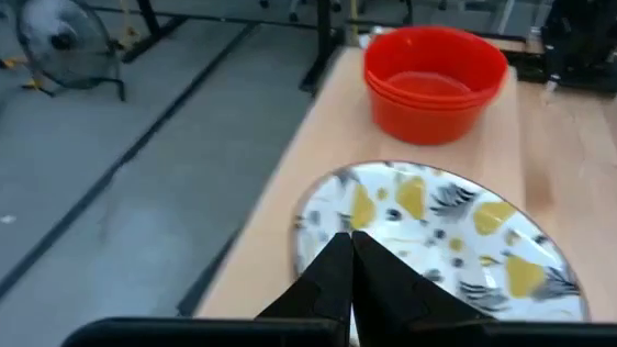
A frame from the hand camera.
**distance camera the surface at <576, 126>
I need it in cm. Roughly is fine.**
54 cm

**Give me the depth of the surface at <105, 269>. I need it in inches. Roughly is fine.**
57 in

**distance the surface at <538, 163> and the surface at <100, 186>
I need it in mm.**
1854 mm

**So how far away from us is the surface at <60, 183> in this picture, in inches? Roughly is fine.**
71 in

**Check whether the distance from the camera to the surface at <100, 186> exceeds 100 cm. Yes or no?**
Yes

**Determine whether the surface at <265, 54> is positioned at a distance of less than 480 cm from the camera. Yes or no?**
Yes

